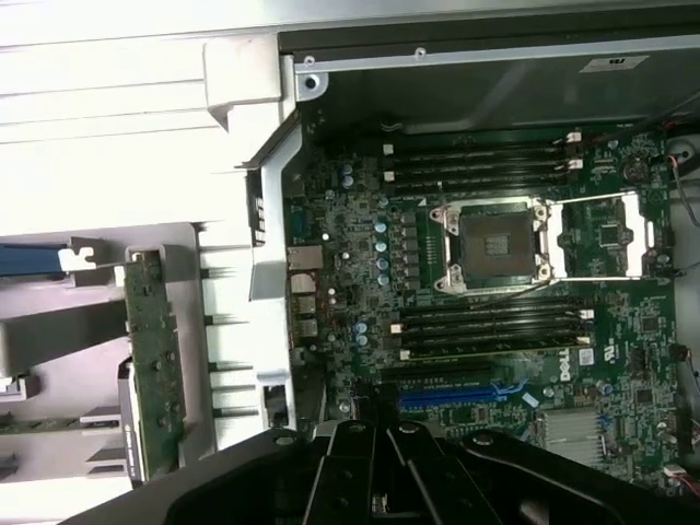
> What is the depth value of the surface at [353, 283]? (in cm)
about 34.4 cm
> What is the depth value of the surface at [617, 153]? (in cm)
about 34.0 cm
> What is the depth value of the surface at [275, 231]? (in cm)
about 20.9 cm
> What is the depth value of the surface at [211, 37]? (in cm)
about 35.8 cm
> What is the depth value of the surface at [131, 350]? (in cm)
about 27.9 cm
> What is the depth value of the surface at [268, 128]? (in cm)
about 19.5 cm
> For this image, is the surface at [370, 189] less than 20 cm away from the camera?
no
